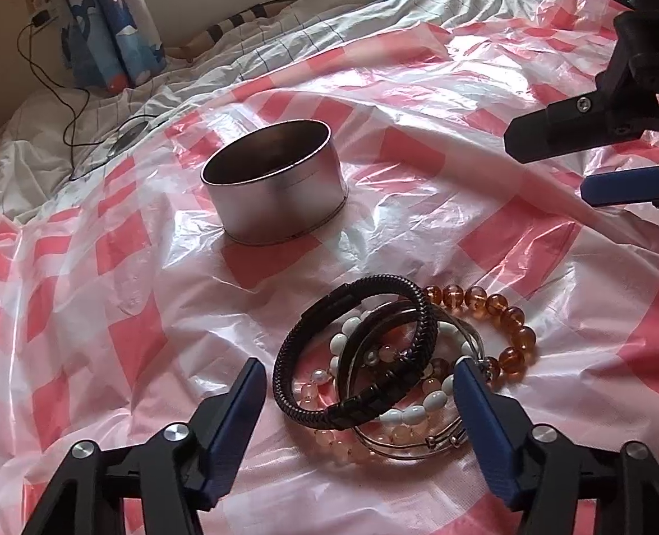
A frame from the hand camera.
Measured from the camera, the round metal tin @ [275, 181] is 20 cm away.
The depth of the surface at [354, 106] is 29 cm.
In the real scene, the round metal tin @ [275, 181] and the surface at [406, 344] are separated by 12 cm, point to point.
The estimated distance from the surface at [354, 106] to the surface at [316, 10] is 76 cm.
The surface at [651, 276] sits 11 cm from the camera.
As far as I can tell, the surface at [406, 344] is 15 cm from the camera.
From the lens, the surface at [167, 441] is about 7 cm away.
The image puts the surface at [346, 329] at a depth of 15 cm.
